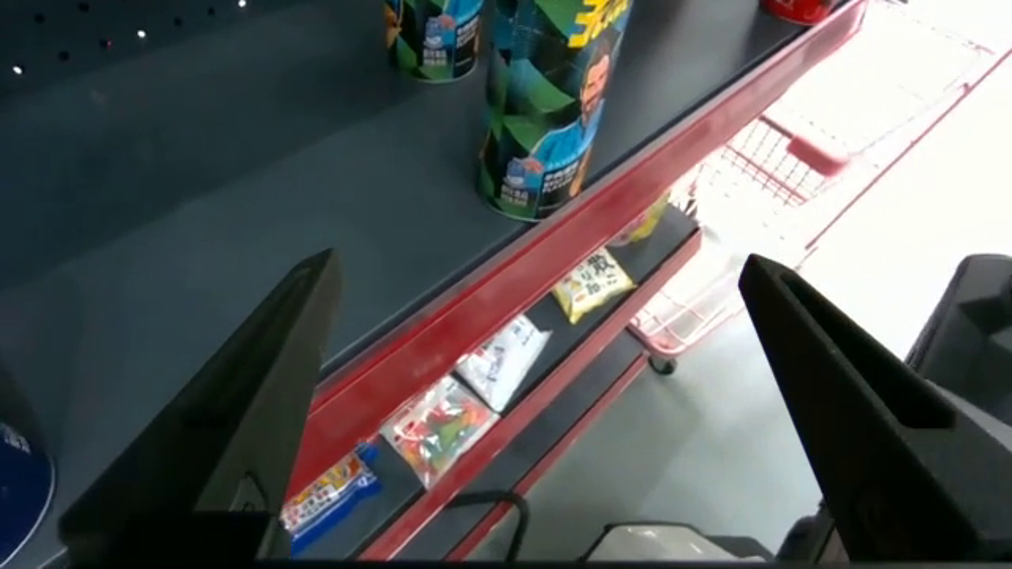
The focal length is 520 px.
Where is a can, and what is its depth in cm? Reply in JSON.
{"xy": [557, 37], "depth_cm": 24.0}
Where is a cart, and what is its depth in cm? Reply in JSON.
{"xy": [770, 190], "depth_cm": 86.8}
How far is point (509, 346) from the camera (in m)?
0.71
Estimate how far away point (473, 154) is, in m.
0.35
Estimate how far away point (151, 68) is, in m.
0.37
